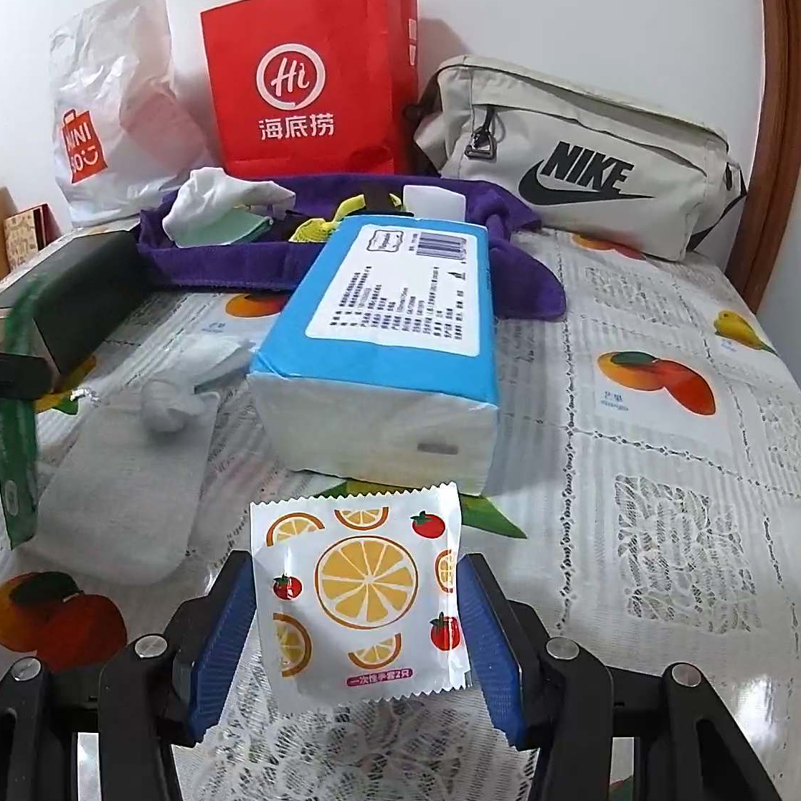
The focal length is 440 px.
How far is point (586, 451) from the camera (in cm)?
19.0
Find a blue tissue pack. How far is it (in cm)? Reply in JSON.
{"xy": [373, 373], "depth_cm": 14.5}
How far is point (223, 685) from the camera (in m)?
0.077
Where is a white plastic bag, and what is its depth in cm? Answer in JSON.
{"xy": [126, 144], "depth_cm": 38.3}
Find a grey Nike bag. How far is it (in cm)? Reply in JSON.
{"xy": [604, 166], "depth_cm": 31.7}
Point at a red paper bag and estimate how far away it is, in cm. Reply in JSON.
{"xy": [313, 76], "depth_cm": 34.8}
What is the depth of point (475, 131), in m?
0.357
